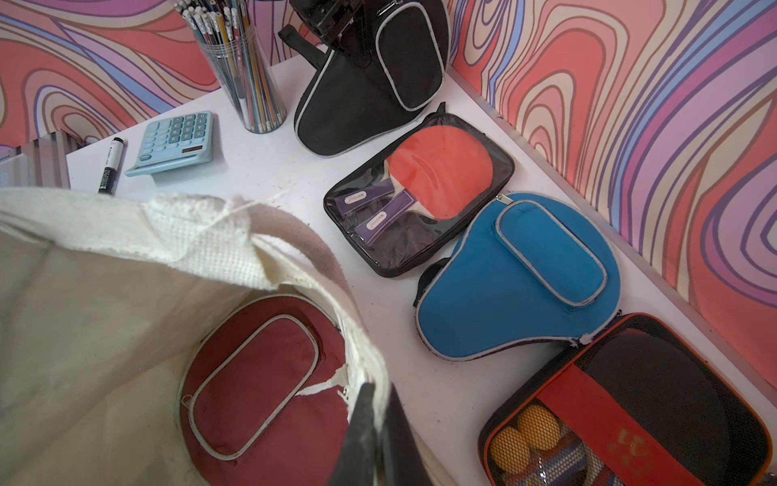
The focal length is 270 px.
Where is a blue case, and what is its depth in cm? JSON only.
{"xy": [527, 284], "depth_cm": 35.8}
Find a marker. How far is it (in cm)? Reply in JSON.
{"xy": [117, 144], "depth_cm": 48.4}
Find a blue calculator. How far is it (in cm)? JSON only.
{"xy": [176, 146], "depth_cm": 46.6}
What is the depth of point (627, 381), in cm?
31.3
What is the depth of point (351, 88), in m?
0.408
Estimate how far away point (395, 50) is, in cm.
38.5
